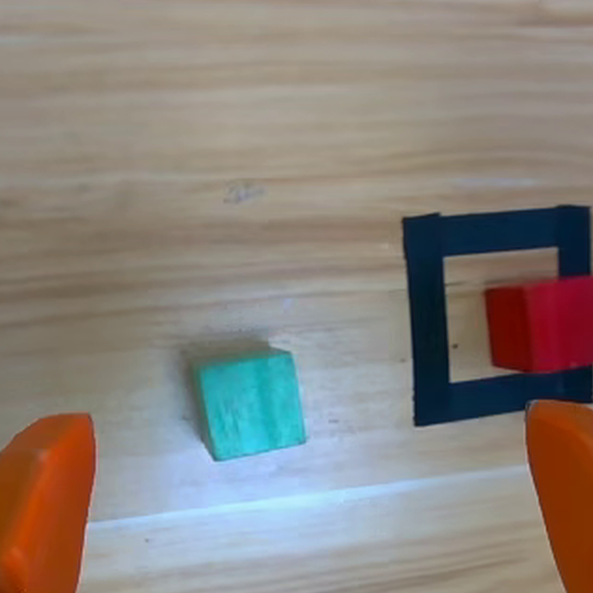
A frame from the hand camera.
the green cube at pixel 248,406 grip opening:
0.041 meters.
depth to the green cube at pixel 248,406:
0.312 meters.
